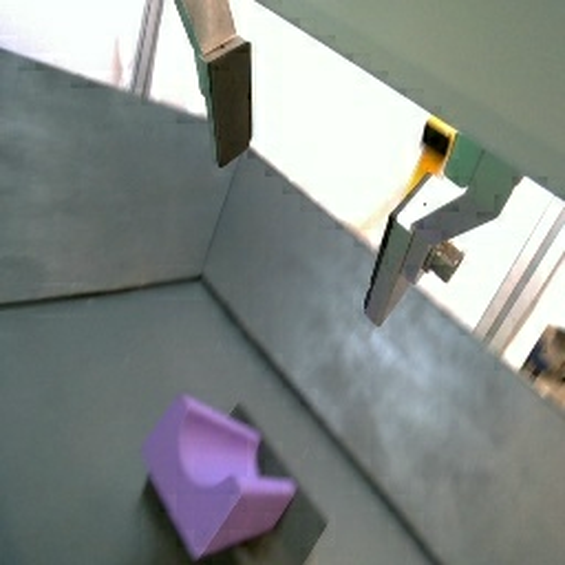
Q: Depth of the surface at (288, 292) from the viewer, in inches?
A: About 20.4 in
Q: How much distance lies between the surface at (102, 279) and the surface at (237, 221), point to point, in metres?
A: About 0.228 m
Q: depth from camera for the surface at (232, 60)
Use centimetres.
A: About 13.9 cm
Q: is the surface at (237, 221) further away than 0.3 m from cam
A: Yes
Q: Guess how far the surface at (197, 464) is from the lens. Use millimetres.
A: About 221 mm
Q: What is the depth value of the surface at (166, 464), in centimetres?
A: About 19.4 cm
